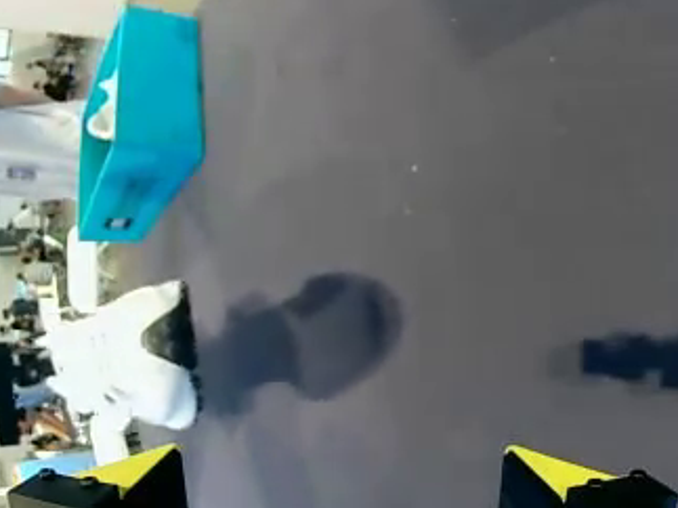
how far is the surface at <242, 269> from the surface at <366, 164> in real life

0.232 m

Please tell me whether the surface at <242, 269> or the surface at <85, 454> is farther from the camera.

the surface at <85, 454>

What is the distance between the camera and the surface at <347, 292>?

0.383 m

